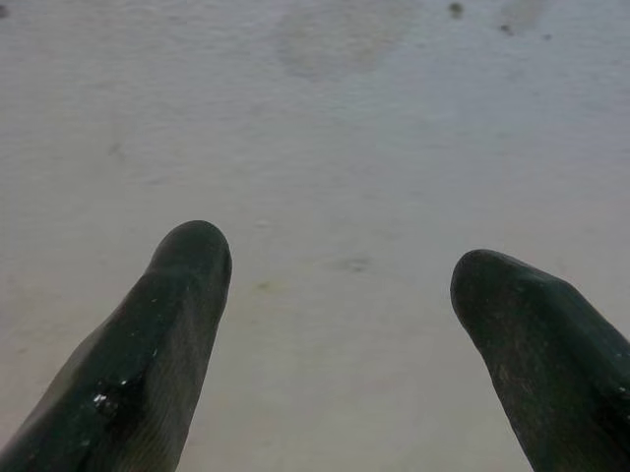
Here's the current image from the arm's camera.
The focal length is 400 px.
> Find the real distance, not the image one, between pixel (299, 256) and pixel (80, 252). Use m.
They're about 0.144 metres apart.
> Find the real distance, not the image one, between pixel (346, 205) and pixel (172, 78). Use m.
They're about 0.129 metres apart.
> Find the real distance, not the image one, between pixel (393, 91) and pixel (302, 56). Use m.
They're about 0.056 metres apart.
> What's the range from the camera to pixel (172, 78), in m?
Roughly 0.205 metres.
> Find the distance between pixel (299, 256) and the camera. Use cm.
Its depth is about 28.2 centimetres.
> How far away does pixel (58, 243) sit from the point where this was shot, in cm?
Maybe 24.7 centimetres.
